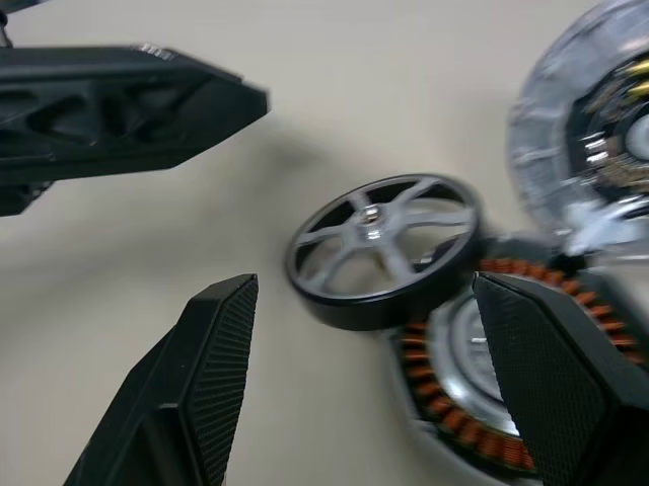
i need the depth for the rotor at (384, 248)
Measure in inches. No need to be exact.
6 in.
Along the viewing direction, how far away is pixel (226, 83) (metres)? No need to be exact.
0.12 m.
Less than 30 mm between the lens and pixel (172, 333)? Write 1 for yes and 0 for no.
0
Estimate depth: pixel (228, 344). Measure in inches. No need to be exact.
3 in.
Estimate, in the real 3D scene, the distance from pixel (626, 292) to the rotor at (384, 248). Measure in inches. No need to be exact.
3 in.
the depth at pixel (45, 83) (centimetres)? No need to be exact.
10 cm.
